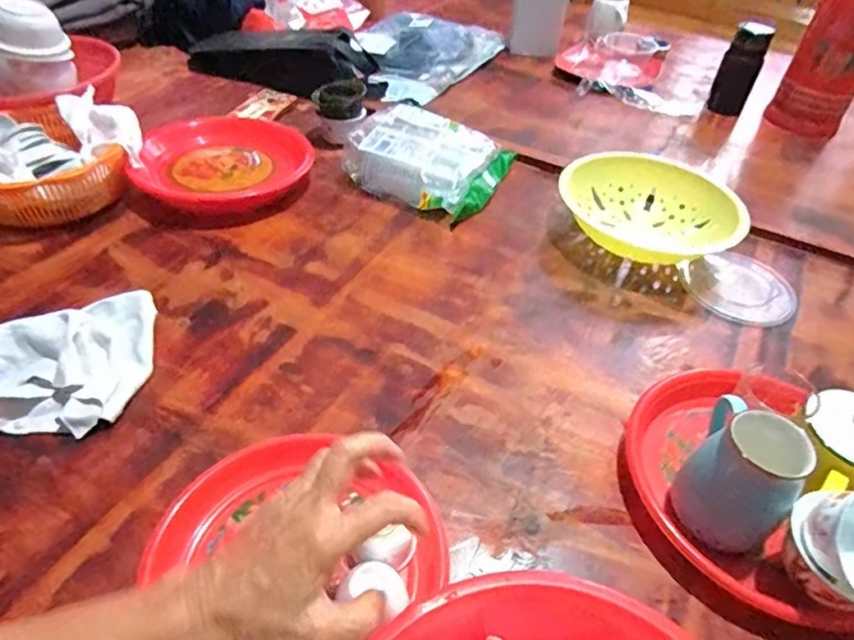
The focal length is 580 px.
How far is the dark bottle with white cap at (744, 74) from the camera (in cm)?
109.7
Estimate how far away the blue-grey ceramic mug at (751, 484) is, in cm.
48.5
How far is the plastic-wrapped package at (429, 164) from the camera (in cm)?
89.0
